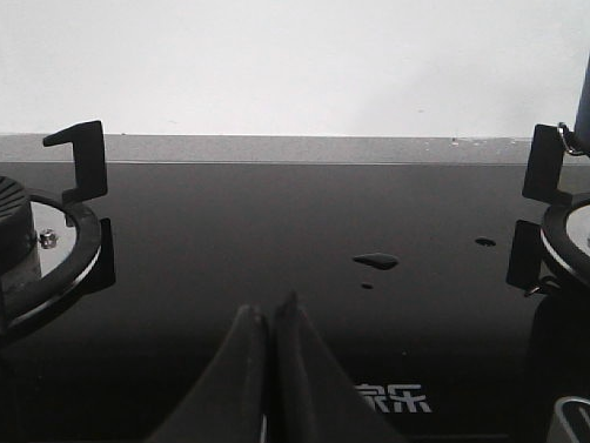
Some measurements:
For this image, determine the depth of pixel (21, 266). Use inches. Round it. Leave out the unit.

12

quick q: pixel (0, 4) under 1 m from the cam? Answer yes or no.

Yes.

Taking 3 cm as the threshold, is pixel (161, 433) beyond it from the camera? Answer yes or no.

Yes.

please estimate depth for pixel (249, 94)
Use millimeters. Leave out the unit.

546

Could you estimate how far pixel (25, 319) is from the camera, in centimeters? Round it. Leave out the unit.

27

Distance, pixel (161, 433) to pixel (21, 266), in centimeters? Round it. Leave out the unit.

27

